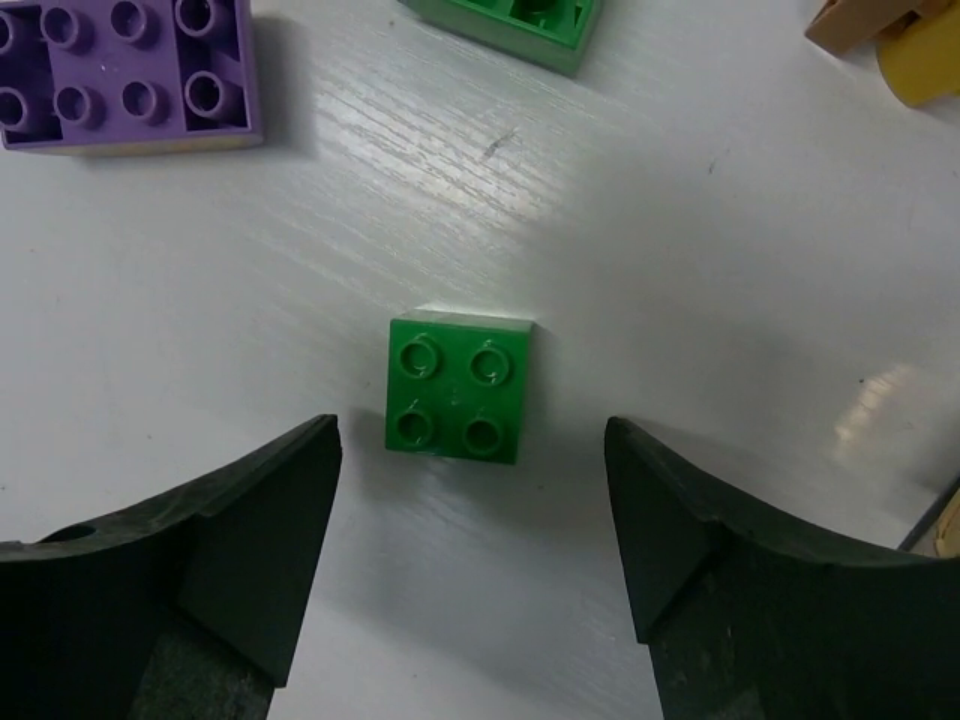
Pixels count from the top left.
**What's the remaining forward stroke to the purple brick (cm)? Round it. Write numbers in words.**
five centimetres

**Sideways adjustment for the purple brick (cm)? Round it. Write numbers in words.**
left eight centimetres

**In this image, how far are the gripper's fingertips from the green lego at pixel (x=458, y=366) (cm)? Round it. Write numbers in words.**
two centimetres

